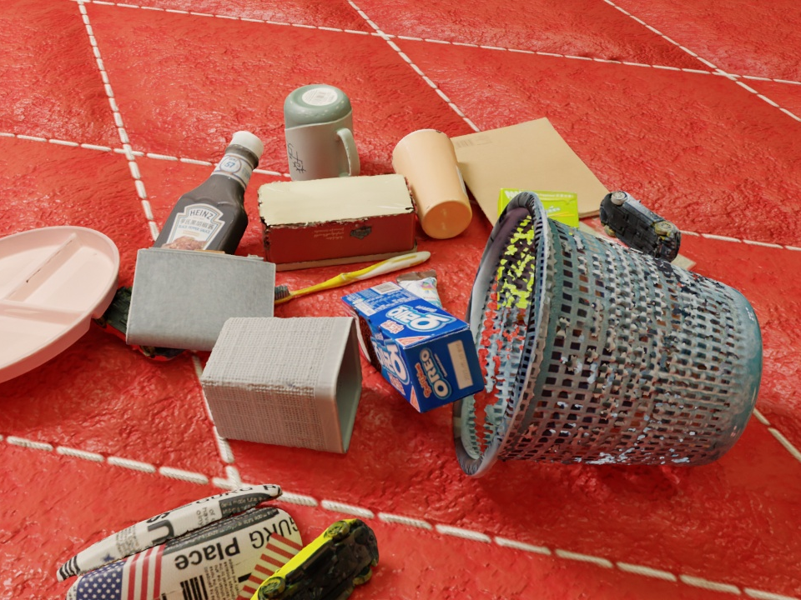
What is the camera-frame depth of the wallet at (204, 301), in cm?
72.6
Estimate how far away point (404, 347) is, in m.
0.618
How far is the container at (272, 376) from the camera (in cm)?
65.0
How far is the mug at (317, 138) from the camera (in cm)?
92.4
